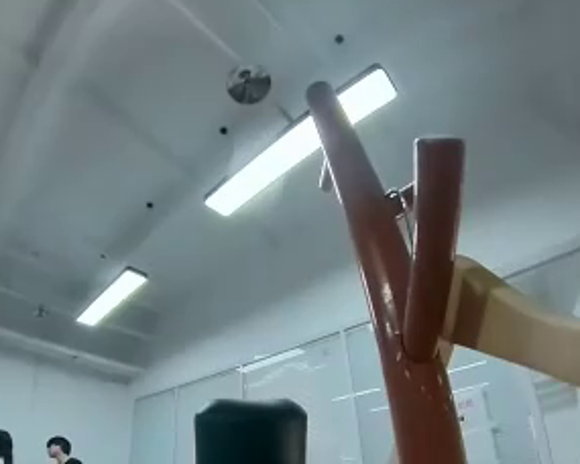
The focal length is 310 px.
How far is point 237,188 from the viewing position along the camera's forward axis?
183.2 centimetres

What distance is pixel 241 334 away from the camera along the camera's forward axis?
291.1 cm

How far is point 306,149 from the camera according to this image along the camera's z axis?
1705mm

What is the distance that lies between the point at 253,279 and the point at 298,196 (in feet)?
3.189

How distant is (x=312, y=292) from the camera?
2.672 metres

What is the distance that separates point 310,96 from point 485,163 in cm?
257.1

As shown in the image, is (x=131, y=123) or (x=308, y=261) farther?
(x=308, y=261)

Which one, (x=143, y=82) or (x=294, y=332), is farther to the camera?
(x=294, y=332)

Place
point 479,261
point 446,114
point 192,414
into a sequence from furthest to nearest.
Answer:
1. point 192,414
2. point 446,114
3. point 479,261

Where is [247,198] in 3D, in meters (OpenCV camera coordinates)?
(-0.253, -0.205, 1.892)

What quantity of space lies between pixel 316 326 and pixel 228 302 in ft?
3.965

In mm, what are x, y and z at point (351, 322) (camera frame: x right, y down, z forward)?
(480, 674, 2285)

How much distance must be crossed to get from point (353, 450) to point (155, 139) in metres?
2.839

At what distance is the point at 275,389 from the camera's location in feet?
7.620

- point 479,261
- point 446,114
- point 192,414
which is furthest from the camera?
point 192,414

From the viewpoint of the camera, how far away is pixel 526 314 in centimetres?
10.1

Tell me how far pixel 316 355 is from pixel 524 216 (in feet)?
6.036

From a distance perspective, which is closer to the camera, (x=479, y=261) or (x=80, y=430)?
(x=479, y=261)

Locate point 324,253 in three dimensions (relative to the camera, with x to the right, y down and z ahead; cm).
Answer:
(31.3, 18.6, 281.9)

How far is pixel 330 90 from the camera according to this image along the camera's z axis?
0.336 m

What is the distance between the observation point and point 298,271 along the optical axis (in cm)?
288.9

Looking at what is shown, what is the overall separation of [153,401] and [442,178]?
4140 millimetres

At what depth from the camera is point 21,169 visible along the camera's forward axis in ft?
7.658
